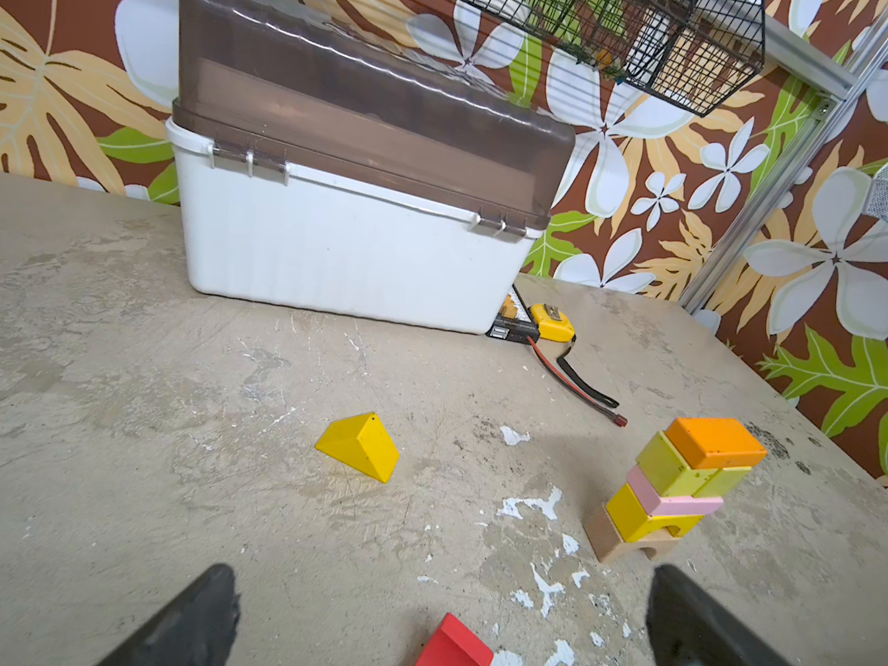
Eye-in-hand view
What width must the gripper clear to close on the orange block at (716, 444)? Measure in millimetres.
Around 33mm across.
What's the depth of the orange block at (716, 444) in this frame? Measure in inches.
The camera is 10.1in from the orange block at (716, 444).
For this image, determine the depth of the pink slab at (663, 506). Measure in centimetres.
It's about 27.5cm away.
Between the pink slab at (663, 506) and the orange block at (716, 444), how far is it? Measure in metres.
~0.051m
